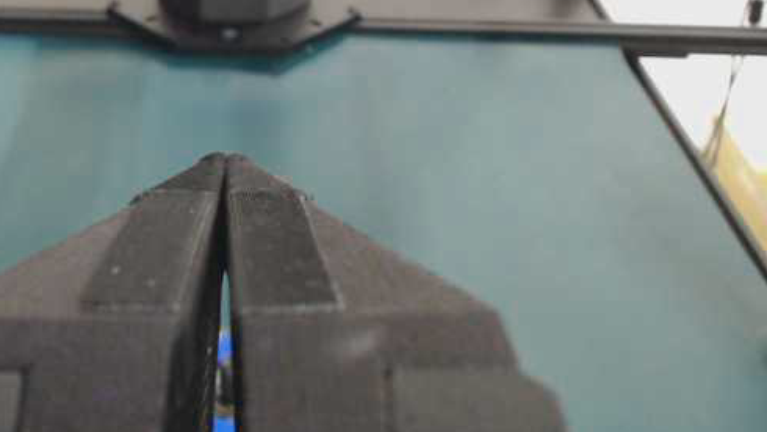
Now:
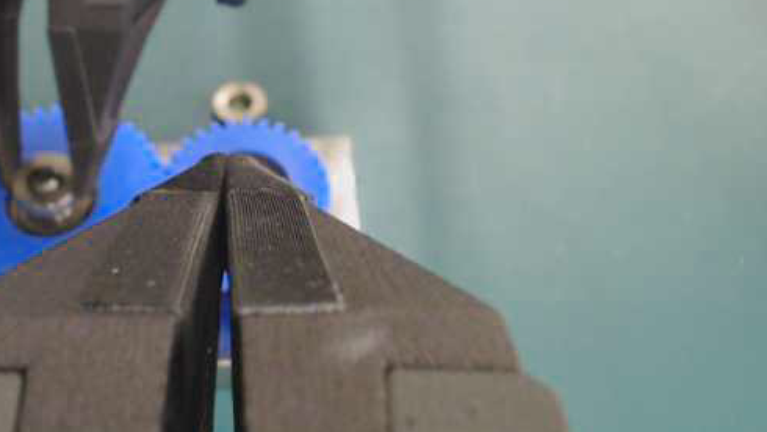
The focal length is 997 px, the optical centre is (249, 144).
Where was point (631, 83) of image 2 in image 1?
[592, 328]
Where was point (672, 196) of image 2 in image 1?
[632, 419]
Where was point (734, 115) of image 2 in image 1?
[684, 356]
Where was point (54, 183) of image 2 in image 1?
hidden
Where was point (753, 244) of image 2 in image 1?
out of view
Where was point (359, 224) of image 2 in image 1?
hidden
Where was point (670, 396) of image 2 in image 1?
out of view
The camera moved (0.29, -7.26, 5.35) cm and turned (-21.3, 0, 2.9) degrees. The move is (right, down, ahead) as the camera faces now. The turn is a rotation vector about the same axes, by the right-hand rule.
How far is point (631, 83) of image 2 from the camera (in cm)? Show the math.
In image 1: (592, 328)
Lens distortion: small
Without the rotation = (592, 328) rotated by (21.3, 0, -2.9) degrees = (593, -65)
Disparity in y = -65 - 83 = -148 px
Pixels from centre = -65 - 144 = -209 px
Depth = (focal length * move down - pixels from centre * move ahead) / disparity = (997 * (-7.26) - (-209) * 5.35) / (-148) = (-7238.22 - (-1118.15)) / (-148) = -6120.07 / (-148) = 41.4 cm
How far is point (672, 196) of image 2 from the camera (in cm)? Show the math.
In image 1: (632, 419)
Lens distortion: small
Without the rotation = (632, 419) rotated by (21.3, 0, -2.9) degrees = (625, 22)
Disparity in y = 22 - 196 = -174 px
Pixels from centre = 22 - 144 = -122 px
Depth = (focal length * move down - pixels from centre * move ahead) / disparity = (997 * (-7.26) - (-122) * 5.35) / (-174) = (-7238.22 - (-652.7)) / (-174) = -6585.52 / (-174) = 37.8 cm
